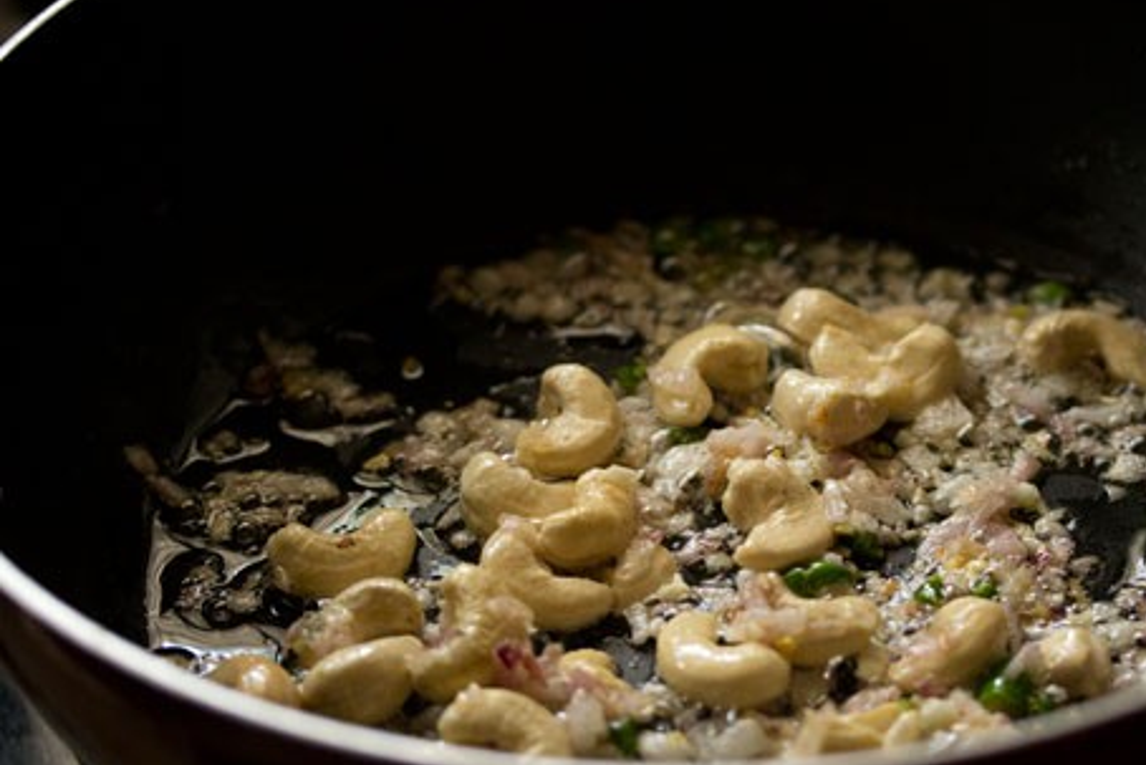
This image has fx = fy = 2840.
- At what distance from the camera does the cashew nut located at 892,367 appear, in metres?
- 0.47m
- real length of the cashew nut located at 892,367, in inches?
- 1in
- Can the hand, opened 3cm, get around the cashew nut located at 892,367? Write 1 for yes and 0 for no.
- 1
